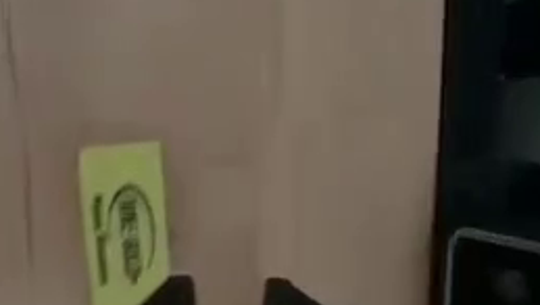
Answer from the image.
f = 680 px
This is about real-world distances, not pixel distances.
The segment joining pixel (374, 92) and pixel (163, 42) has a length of 6.3 cm.
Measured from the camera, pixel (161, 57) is 17.4 cm away.
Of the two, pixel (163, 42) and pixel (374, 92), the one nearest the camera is pixel (163, 42).
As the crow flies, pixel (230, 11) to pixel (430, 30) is 6.2 cm.
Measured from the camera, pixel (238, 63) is 18.2 cm away.
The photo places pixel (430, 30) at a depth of 20.7 cm.
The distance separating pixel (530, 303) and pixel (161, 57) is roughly 10.9 cm.
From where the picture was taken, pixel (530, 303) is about 17.1 cm away.
